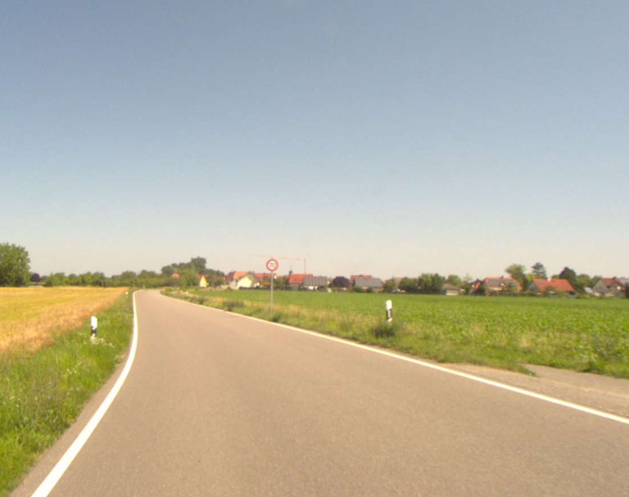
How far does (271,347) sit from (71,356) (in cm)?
550

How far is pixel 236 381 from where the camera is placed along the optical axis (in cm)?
897

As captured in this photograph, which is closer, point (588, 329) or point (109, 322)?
point (109, 322)

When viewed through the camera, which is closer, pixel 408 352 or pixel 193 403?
pixel 193 403

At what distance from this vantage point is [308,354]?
40.4 feet

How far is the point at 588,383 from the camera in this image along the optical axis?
11238mm

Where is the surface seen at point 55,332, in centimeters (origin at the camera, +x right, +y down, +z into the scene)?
(-809, 254, 1462)

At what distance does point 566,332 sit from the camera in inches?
1157

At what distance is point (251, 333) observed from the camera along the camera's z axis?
56.8 feet

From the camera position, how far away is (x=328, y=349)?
12951mm

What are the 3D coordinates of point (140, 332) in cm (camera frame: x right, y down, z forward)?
(-666, 315, 1838)

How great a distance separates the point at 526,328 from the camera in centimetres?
3200

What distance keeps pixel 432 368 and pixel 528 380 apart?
166 cm

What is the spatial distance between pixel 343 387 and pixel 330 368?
6.38 feet

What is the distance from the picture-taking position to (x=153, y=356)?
1237 cm

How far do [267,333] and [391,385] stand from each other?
30.4ft

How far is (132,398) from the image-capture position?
7.66 meters

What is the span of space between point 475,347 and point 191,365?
9769 millimetres

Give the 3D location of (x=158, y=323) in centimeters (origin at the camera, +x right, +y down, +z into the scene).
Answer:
(-719, 338, 2234)

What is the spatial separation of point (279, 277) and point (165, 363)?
13.8 metres

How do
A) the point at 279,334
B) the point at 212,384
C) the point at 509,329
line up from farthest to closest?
the point at 509,329
the point at 279,334
the point at 212,384

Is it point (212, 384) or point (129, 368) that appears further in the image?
point (129, 368)

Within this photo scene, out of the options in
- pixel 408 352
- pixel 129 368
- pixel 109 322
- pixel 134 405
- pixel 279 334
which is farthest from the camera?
pixel 109 322
